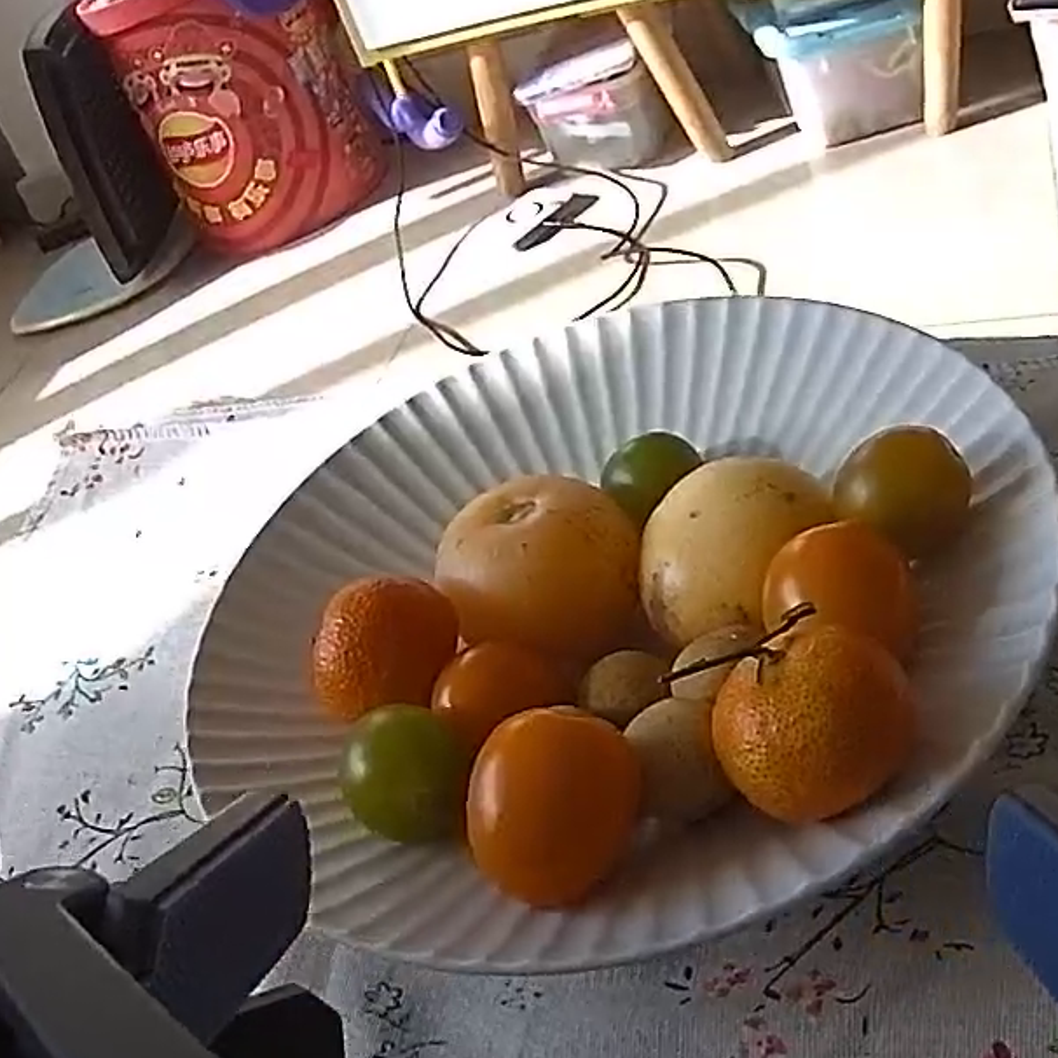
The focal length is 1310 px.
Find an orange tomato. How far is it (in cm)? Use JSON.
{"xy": [556, 774], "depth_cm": 23.2}
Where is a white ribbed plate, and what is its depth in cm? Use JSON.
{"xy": [798, 381], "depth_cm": 34.1}
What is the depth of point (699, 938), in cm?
21.2
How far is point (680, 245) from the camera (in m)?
1.141
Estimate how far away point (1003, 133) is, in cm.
114.3
